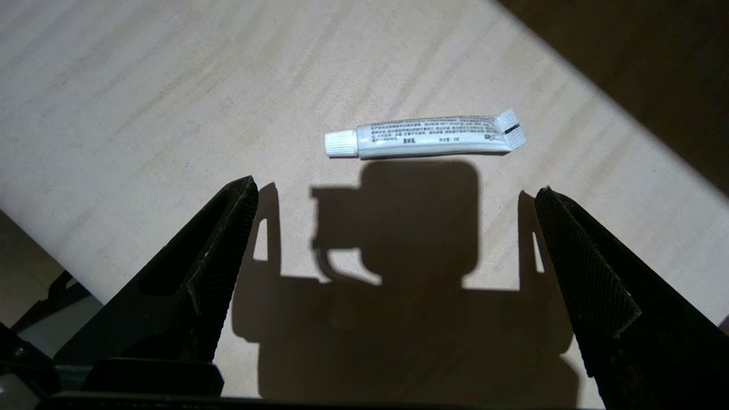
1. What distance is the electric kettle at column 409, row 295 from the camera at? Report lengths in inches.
I don't see any electric kettle in this image.
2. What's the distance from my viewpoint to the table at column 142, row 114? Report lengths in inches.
About 5.5 in from the camera.
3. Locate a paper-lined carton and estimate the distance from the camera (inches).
I can't spot any paper-lined carton.
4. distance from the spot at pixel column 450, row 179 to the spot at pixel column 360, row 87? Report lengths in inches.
Estimated: 1.9 in.
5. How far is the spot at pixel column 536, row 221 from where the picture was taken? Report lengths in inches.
It's about 5.3 in away.
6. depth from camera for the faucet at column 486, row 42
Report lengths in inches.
There isn't a faucet in this view.
